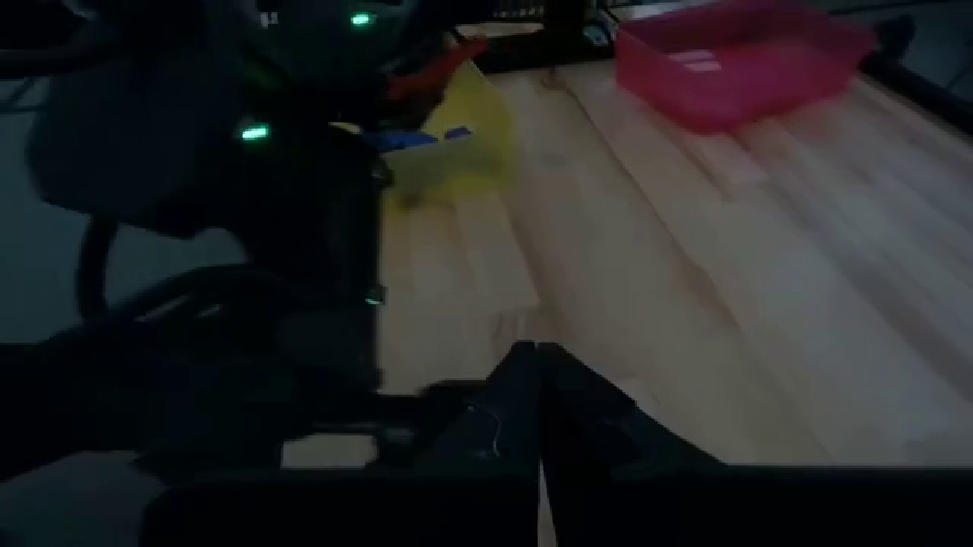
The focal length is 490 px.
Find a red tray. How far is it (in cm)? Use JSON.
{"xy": [736, 61], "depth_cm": 66.9}
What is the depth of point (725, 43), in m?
0.697
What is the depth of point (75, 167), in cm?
13.7
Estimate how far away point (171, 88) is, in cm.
13.6
